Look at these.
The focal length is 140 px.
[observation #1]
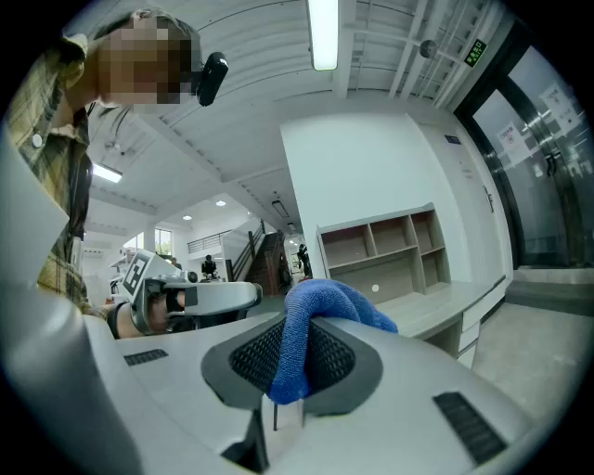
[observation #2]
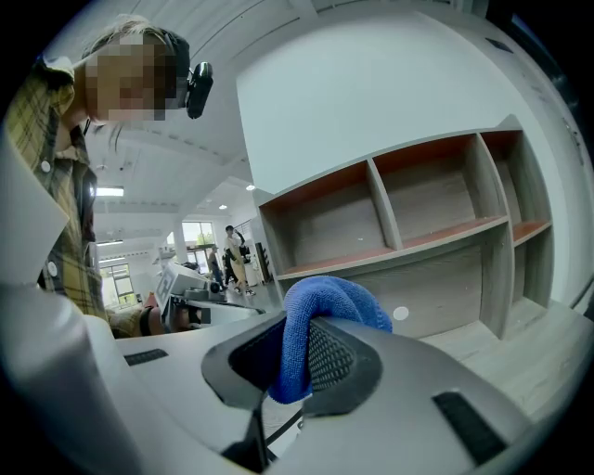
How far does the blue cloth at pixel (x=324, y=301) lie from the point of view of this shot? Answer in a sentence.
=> The depth of the blue cloth at pixel (x=324, y=301) is 0.3 ft.
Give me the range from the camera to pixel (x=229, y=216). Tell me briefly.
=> Pixel (x=229, y=216) appears at a camera distance of 12.8 ft.
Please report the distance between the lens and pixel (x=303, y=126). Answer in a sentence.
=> From where the picture was taken, pixel (x=303, y=126) is about 1.4 ft away.
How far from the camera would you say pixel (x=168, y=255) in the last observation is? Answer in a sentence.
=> The distance from the camera to pixel (x=168, y=255) in the last observation is 8.9 ft.
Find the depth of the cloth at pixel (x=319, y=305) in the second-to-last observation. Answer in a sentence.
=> The cloth at pixel (x=319, y=305) in the second-to-last observation has a depth from the camera of 0.3 ft.
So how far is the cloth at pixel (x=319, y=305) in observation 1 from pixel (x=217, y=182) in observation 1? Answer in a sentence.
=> A straight line from the cloth at pixel (x=319, y=305) in observation 1 to pixel (x=217, y=182) in observation 1 would be 8.6 ft long.
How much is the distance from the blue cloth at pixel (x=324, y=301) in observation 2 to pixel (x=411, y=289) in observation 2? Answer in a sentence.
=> The blue cloth at pixel (x=324, y=301) in observation 2 and pixel (x=411, y=289) in observation 2 sit about 1.4 ft from each other.
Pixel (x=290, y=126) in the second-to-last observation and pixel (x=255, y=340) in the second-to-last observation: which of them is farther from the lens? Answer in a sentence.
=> Looking at pixel (x=290, y=126) in the second-to-last observation and pixel (x=255, y=340) in the second-to-last observation, the one further back is pixel (x=290, y=126) in the second-to-last observation.
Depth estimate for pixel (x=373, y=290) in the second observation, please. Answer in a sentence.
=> Pixel (x=373, y=290) in the second observation is at a depth of 1.3 ft.
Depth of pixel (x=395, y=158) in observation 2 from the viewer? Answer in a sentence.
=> The z-distance from the camera to pixel (x=395, y=158) in observation 2 is 0.9 ft.
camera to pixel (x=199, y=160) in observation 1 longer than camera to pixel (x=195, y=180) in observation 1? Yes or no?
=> no
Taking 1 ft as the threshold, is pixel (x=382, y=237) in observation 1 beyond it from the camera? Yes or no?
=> yes
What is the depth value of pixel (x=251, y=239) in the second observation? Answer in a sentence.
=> The range from the camera to pixel (x=251, y=239) in the second observation is 13.0 ft.
